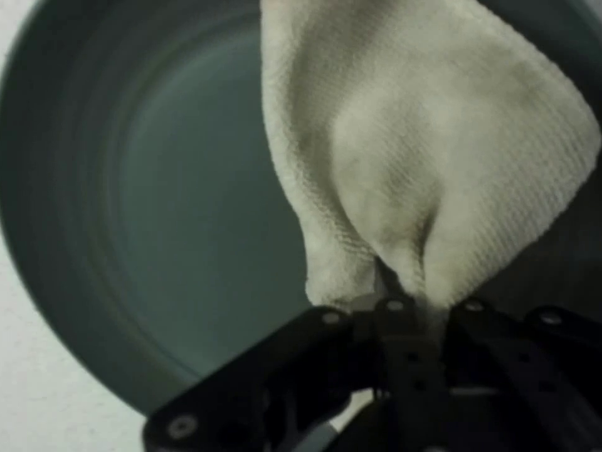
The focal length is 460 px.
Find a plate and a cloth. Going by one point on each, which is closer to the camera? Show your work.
Plate: pixel (199, 188), depth ≈ 20.6 cm
Cloth: pixel (406, 139), depth ≈ 15.3 cm
Depths: 15.3 < 20.6
Closer: cloth
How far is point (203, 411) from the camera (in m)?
0.088
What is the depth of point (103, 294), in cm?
23.7
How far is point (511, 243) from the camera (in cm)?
13.6
